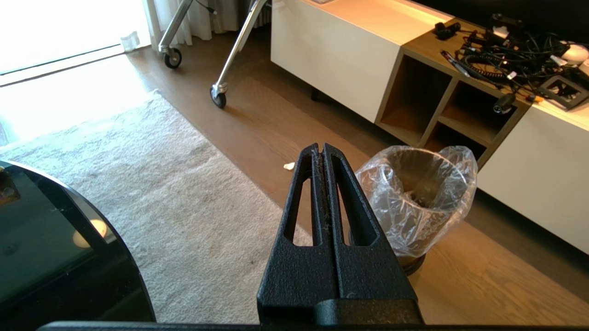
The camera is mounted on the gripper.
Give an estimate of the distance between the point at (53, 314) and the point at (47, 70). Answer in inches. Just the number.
61.5
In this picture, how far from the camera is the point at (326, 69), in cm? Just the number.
117.9
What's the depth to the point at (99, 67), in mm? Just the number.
1459
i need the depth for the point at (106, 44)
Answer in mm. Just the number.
1611
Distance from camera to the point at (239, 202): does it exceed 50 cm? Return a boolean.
true
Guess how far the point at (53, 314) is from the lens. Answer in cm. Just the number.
31.9
